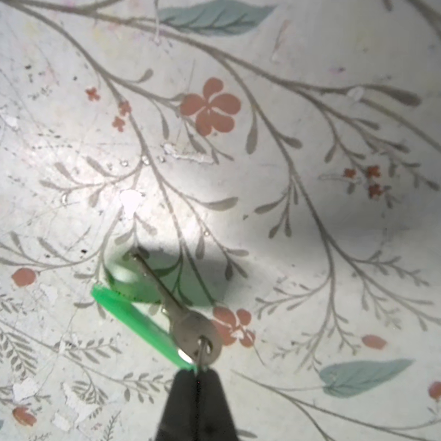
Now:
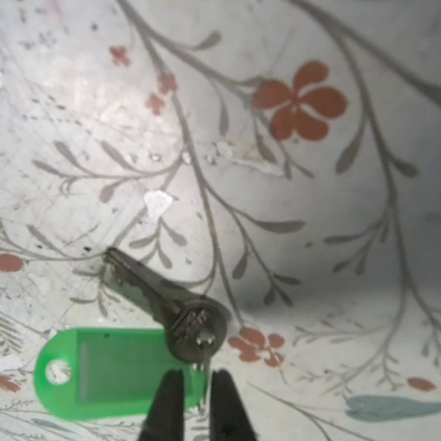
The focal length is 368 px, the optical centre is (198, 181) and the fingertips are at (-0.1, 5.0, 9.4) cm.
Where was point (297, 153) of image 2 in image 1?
[218, 143]
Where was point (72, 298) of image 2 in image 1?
[75, 304]
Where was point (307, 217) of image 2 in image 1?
[238, 193]
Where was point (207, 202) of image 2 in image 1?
[166, 193]
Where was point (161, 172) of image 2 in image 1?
[130, 174]
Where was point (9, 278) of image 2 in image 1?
[24, 292]
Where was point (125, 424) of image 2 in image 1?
out of view
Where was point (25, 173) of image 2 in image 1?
[35, 192]
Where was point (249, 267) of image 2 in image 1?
[206, 245]
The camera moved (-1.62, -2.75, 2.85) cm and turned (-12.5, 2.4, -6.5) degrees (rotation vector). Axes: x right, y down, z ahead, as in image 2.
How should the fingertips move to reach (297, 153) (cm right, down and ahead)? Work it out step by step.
In image 1: (218, 143)
Lens distortion: small
Without the rotation = (218, 143) rotated by (12.5, -2.4, 6.5) degrees = (212, 61)
Disparity in y = 61 − 153 = -92 px
Pixels from centre = 61 − 181 = -120 px
Depth = (focal length × move down − pixels from centre × move ahead) / disparity = (368 × (-2.75) − (-120) × 2.85) / (-92) = (-1012 − (-342)) / (-92) = -670 / (-92) = 7.3 cm
Right of the camera = (x − centre x) × depth / focal length = (297 − 198) × 7.3 / 368 = 2.0 cm
Down from the camera = (y − centre y) × depth / focal length = (153 − 181) × 7.3 / 368 = -0.6 cm
Offset = (right, down, depth) − fingertips = (2.0, -0.6, 7.3) − (-0.1, 5.0, 9.4) = (2.1, -5.6, -2.1) cm
Between the fingers? no
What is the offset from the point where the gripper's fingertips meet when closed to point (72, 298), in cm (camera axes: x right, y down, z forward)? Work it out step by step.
In image 1: (75, 304)
Lens distortion: small
Without the rotation = (75, 304) rotated by (12.5, -2.4, 6.5) degrees = (55, 206)
Disparity in y = 206 − 298 = -92 px
Pixels from centre = 206 − 181 = 25 px
Depth = (focal length × move down − pixels from centre × move ahead) / disparity = (368 × (-2.75) − 25 × 2.85) / (-92) = (-1012 − 71.25) / (-92) = -1083.25 / (-92) = 11.8 cm
Right of the camera ≈ -4.0 cm
Down from the camera ≈ 3.5 cm
Offset = (right, down, depth) − fingertips = (-4.0, 3.5, 11.8) − (-0.1, 5.0, 9.4) = (-3.9, -1.5, 2.4) cm
Between the fingers? no
